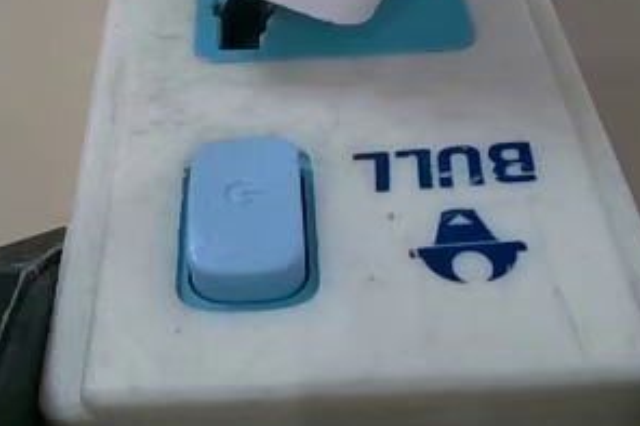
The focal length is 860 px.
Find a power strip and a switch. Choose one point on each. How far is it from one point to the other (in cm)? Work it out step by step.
Power strip: pixel (487, 340), depth ≈ 7.0 cm
Switch: pixel (247, 215), depth ≈ 7.6 cm
Difference across the image ≈ 2.2 cm
Depth difference = 7.6 - 7.0 = 0.6 cm
Straight-line distance = √(difference across the image² + depth difference²) = √(2.2² + 0.6²) = 2.3 cm
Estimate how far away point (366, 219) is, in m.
0.08
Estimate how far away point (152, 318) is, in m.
0.07
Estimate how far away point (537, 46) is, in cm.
9.4
